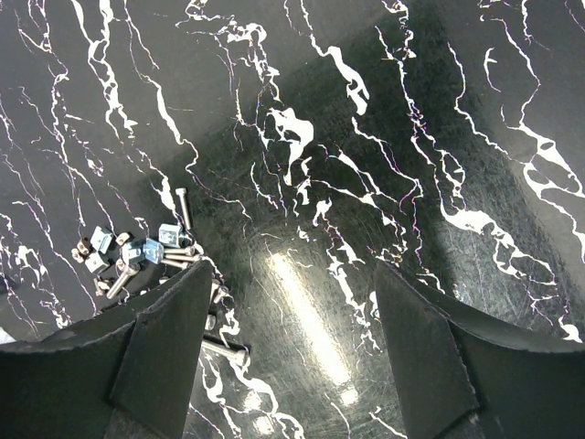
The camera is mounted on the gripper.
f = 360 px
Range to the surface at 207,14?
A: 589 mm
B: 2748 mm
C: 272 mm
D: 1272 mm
C
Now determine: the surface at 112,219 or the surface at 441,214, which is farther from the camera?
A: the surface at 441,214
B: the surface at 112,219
B
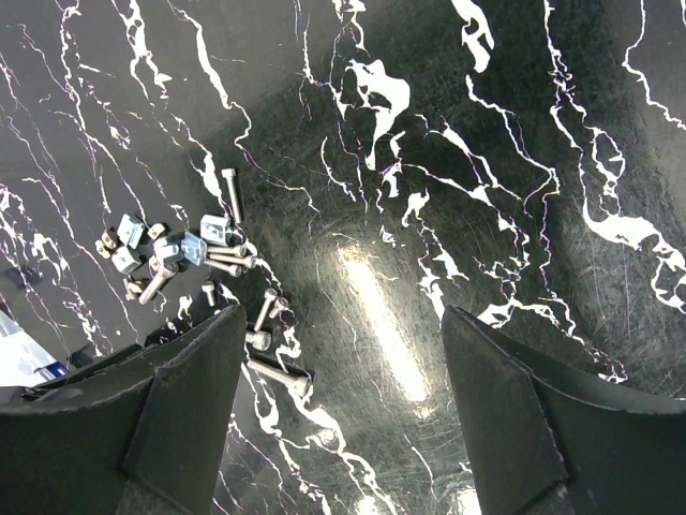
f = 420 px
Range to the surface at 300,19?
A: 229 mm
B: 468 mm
A
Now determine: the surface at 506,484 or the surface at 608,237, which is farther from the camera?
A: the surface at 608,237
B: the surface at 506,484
A
